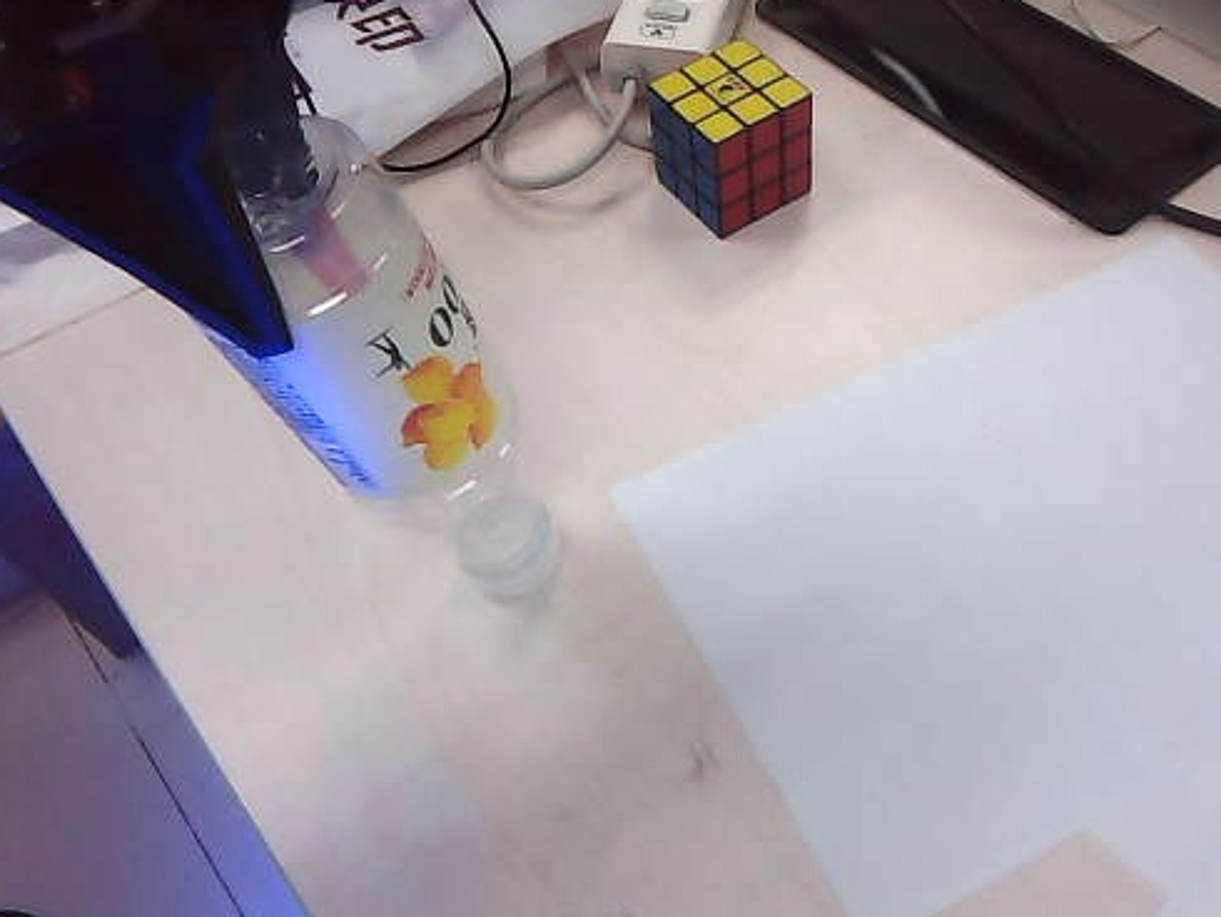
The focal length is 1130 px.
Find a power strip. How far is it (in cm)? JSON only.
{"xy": [686, 3], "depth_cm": 60.6}
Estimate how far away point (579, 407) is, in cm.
51.1
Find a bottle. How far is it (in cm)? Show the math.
Pixel: (387, 384)
Edges: (302, 438), (474, 314)
Apparent size = sqrt((474 - 302)^2 + (438 - 314)^2) = 212 px
True size ≈ 6.4 cm
Distance = focal length * true size / apparent size = 1130 * 6.4 / 212 = 34.1 cm
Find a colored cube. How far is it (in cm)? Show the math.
Pixel: (728, 115)
Edges: (659, 173), (811, 97)
Apparent size = sqrt((811 - 659)^2 + (173 - 97)^2) = 170 px
True size ≈ 8.6 cm
Distance = focal length * true size / apparent size = 1130 * 8.6 / 170 = 57.2 cm
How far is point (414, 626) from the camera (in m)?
0.453
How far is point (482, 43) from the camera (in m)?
0.612
